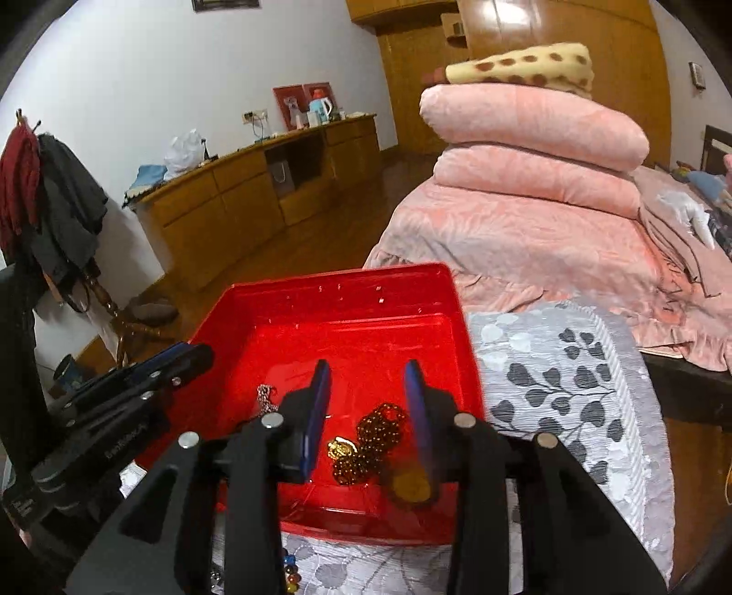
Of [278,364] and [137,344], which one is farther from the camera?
[137,344]

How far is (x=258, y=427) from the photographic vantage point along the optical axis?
70mm

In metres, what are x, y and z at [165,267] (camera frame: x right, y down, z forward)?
(-1.248, -0.204, 1.408)

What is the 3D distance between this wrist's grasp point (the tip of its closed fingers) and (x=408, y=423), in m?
0.10

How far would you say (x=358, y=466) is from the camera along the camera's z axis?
0.590 ft

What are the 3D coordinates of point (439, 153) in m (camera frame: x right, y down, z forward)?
(0.924, -1.880, 3.160)

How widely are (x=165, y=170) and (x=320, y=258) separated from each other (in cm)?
111.4

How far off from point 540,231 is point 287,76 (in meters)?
2.48

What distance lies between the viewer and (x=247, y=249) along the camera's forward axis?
5.112ft

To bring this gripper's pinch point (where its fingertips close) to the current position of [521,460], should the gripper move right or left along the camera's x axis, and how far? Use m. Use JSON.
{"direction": "right", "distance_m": 0.042}

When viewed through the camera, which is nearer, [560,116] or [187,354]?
[187,354]

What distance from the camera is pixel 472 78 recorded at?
53.8cm

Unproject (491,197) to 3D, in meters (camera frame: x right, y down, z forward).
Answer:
(0.325, -0.269, 0.654)

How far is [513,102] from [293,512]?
82.6 centimetres

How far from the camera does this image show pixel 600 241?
45.4 cm

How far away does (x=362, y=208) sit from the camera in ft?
6.20

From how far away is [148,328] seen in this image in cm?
109.6

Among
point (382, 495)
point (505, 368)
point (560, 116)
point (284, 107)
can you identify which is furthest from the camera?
point (284, 107)

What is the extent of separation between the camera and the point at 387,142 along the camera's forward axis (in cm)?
326.9

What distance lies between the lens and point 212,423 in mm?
230

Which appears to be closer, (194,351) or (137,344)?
(194,351)

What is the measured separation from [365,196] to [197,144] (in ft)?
4.29

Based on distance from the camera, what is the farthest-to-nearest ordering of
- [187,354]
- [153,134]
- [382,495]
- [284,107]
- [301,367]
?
1. [284,107]
2. [153,134]
3. [301,367]
4. [382,495]
5. [187,354]

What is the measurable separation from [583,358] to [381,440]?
0.673ft

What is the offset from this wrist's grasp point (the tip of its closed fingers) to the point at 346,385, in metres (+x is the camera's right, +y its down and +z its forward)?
(-0.020, 0.042, 0.124)

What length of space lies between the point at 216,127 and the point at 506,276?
6.705ft

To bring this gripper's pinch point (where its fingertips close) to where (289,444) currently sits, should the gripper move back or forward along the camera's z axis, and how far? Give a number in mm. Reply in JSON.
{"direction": "back", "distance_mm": 61}
